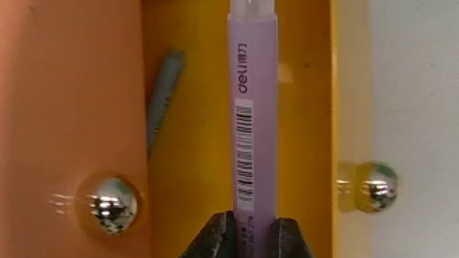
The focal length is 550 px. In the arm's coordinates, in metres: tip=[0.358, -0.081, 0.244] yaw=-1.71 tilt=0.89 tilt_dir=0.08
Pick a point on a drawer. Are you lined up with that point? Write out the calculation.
Drawer: at (309, 10)
Going straight down, the gripper lands at: (257, 228)
Gap right in the picture ≈ -0.013 m (as if seen from straight overhead; perspective puts the point's pixel right of the landing spot)
Gap up in the picture ≈ 0.090 m
Picture right, in the arm's axes = (cos(yaw), sin(yaw)) = (cos(-1.71), sin(-1.71)) = (-0.139, -0.990)
Picture up, in the arm's axes = (-sin(yaw), cos(yaw)) = (0.990, -0.139)
Move = gap right × picture right + gap up × picture up = -0.013 × (-0.139, -0.990) + 0.090 × (0.990, -0.139) = (0.091, 0.000) m
Target = tip + move = (0.358, -0.081) + (0.091, 0.000) = (0.449, -0.081) m
Distance to move = √(0.091² + 0.000²) = 0.091 m
Lined up (within 0.02 m)? 0.091 ≥ 0.02, so no
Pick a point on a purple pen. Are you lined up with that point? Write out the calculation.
Purple pen: at (253, 108)
Going straight down, the gripper lands at: (257, 228)
Gap right in the picture ≈ 0.006 m
Gap up in the picture ≈ 0.030 m
Picture right, in the arm's axes = (cos(yaw), sin(yaw)) = (cos(-1.71), sin(-1.71)) = (-0.139, -0.990)
Picture up, in the arm's axes = (-sin(yaw), cos(yaw)) = (0.990, -0.139)
Move = gap right × picture right + gap up × picture up = 0.006 × (-0.139, -0.990) + 0.030 × (0.990, -0.139) = (0.029, -0.010) m
Target = tip + move = (0.358, -0.081) + (0.029, -0.010) = (0.387, -0.091) m
Distance to move = √(0.029² + (-0.010)²) = 0.031 m
Lined up (within 0.02 m)? 0.031 ≥ 0.02, so no
